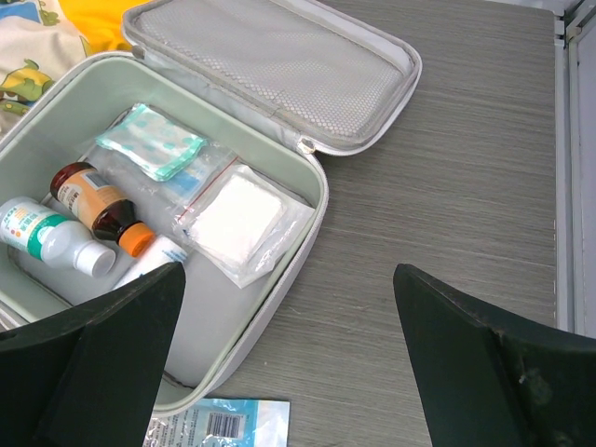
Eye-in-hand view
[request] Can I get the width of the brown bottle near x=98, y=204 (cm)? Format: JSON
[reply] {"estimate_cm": 4.2}
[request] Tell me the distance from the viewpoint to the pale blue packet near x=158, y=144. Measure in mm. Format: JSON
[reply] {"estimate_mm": 355}
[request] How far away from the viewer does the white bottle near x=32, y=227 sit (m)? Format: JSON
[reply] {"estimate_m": 0.310}
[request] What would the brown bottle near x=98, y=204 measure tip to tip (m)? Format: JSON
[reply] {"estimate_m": 0.105}
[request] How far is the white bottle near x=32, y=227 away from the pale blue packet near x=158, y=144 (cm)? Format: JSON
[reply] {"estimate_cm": 13.1}
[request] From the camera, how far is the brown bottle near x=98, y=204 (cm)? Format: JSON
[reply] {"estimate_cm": 31.6}
